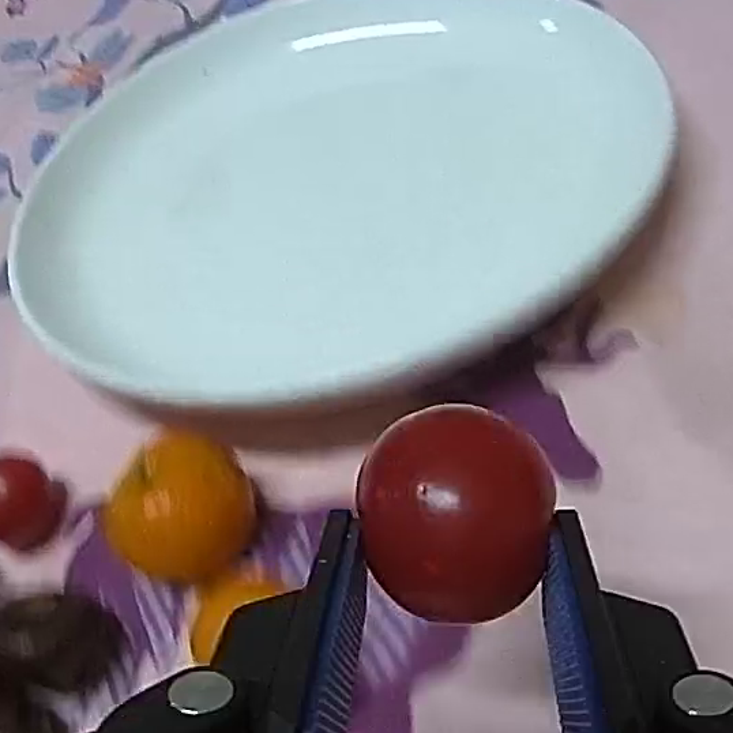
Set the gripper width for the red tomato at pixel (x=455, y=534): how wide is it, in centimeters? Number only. 2.9
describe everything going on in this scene a gripper with dark jaws and blue inner pads is holding a round red item that looks like a tomato. behind it is a pale, empty plate on a pinkish cloth with purple and blue patterns. a couple of orange fruits, another red round item and some blurry dark brown things sit off to the left.
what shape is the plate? round, looks oval from this angle
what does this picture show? a gripper holding a shiny red ball-like item, probably a tomato, near an empty pale plate on a patterned cloth.
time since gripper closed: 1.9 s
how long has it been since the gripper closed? it's been 1.9 s since the gripper closed.
